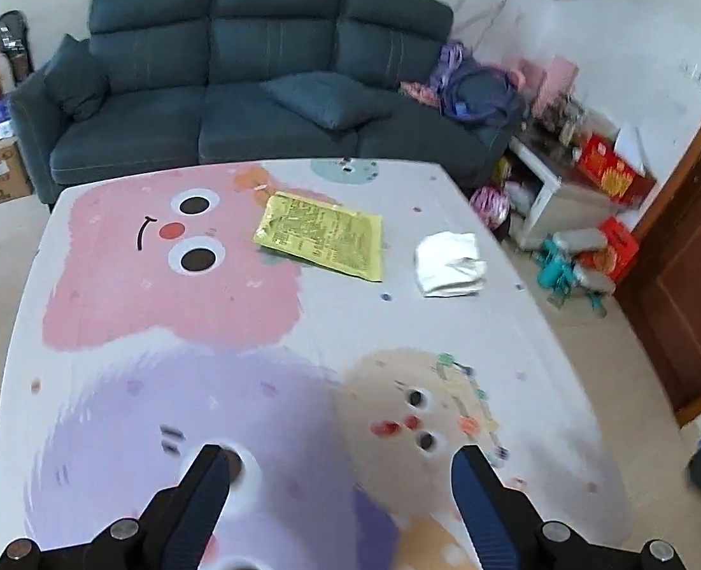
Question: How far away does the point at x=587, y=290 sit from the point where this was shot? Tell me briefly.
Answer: Roughly 1.571 meters.

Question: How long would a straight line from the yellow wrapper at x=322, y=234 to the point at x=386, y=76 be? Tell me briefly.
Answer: Looks like 1.594 meters.

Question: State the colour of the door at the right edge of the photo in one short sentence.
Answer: The door is brown.

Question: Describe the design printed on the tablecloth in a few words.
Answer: Cartoon characters with faces

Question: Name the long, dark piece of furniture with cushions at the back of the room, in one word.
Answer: Sofa

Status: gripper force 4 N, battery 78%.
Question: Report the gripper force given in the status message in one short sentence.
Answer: The gripper force is 4 N.

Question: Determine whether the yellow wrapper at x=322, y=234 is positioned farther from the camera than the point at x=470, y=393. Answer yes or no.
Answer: yes

